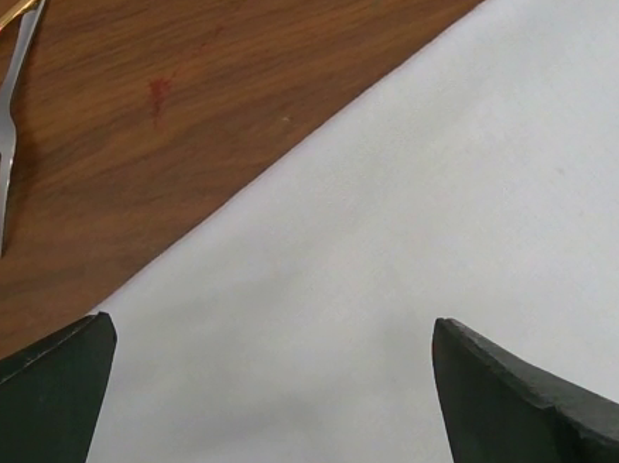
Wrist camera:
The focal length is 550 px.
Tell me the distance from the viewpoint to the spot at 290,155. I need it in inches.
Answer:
10.4 inches.
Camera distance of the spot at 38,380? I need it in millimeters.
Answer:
104 millimeters.
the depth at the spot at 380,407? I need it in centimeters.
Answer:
24.6 centimeters.
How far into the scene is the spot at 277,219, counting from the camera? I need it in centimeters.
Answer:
25.7 centimeters.
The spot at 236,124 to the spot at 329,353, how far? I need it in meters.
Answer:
0.116 meters.
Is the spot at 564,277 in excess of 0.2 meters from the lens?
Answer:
Yes.
